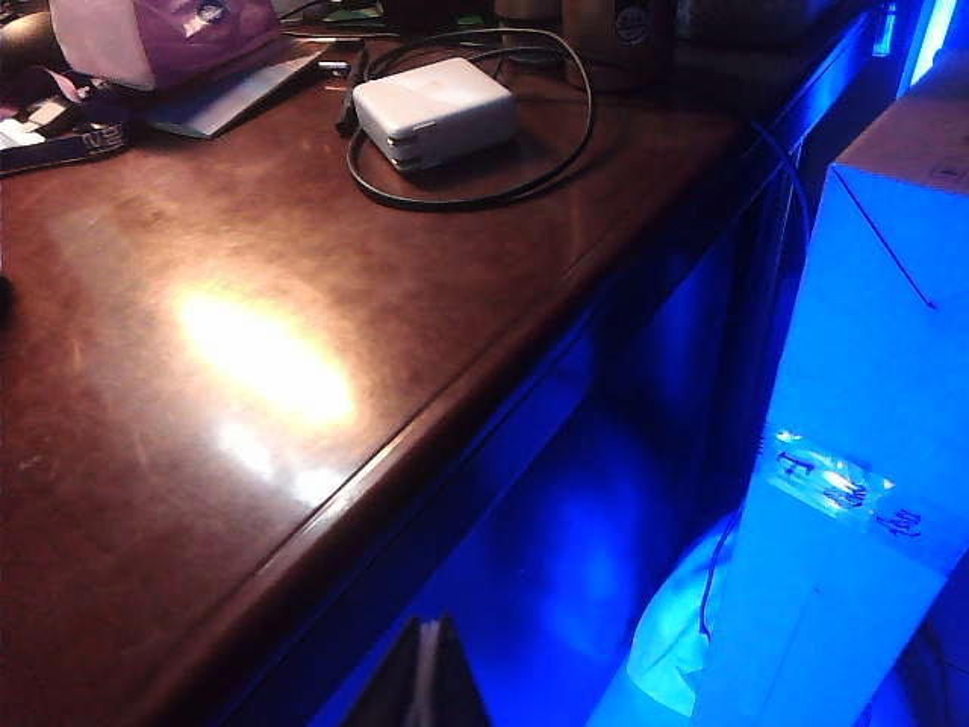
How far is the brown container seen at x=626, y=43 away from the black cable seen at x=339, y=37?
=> Approximately 28.8 cm.
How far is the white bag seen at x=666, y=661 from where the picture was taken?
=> Somewhere near 86.7 cm.
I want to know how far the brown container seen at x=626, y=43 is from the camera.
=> 43.7 cm or so.
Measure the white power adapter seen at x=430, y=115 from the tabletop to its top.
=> I'd say 3.0 cm.
